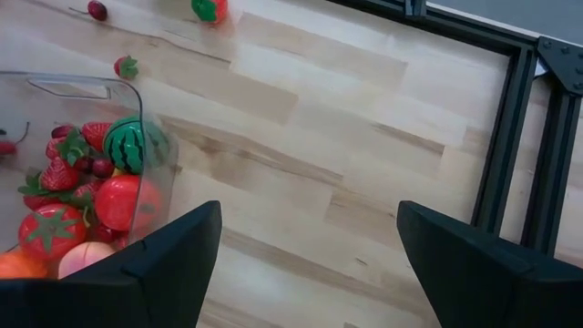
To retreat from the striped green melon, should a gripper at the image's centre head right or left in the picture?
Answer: Right
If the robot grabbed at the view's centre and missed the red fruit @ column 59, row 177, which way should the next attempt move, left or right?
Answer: Left
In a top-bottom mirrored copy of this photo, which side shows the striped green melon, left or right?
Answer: Left
